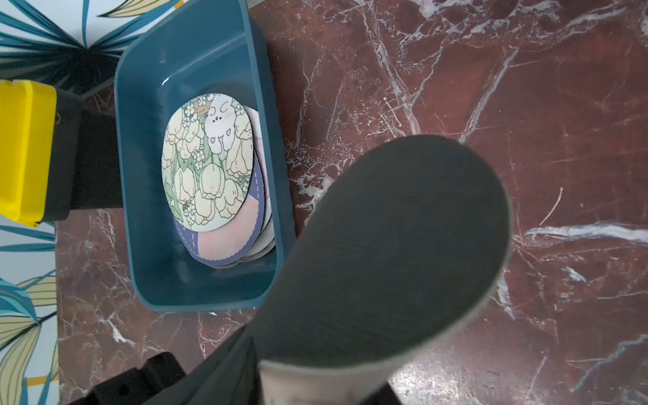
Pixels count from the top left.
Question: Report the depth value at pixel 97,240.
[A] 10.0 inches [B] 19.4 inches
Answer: B

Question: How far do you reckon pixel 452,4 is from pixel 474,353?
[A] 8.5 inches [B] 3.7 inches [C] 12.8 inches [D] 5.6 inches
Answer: C

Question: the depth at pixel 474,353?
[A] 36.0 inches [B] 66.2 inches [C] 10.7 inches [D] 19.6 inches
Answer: C

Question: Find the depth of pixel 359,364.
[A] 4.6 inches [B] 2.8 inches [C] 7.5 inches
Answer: B

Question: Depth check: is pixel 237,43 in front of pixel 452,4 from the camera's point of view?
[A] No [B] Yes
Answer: A

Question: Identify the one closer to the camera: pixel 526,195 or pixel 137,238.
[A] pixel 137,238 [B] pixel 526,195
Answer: B

